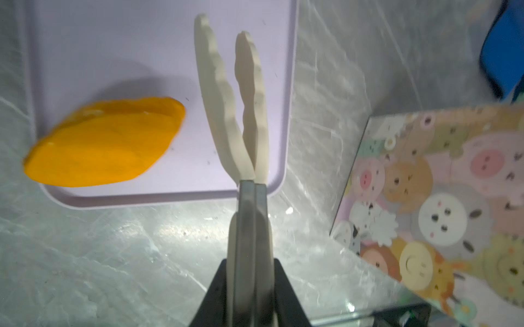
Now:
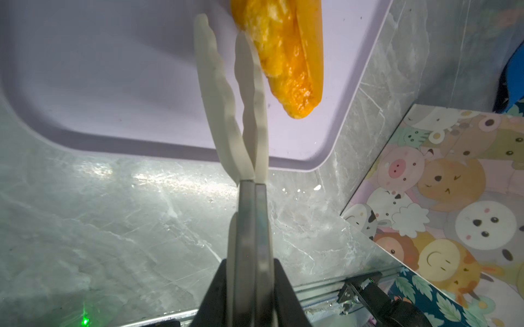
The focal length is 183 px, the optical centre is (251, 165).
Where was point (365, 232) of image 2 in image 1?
[352, 249]
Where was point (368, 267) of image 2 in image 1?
[403, 299]
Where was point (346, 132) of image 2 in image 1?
[301, 157]
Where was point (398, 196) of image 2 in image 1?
[371, 206]
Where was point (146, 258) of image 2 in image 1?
[138, 288]
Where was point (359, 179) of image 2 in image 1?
[338, 196]
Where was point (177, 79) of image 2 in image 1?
hidden
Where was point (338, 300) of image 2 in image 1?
out of view
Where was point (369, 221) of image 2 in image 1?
[354, 237]
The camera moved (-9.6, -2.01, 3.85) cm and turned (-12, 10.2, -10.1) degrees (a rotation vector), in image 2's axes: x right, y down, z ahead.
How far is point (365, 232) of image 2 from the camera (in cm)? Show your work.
Match in image 1: (352, 249)
Lens distortion: small, but non-square pixels can throw off triangulation
Depth ≈ 28.7 cm
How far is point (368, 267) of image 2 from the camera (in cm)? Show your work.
Match in image 1: (403, 299)
Lens distortion: small, but non-square pixels can throw off triangulation
Depth ≈ 50.7 cm
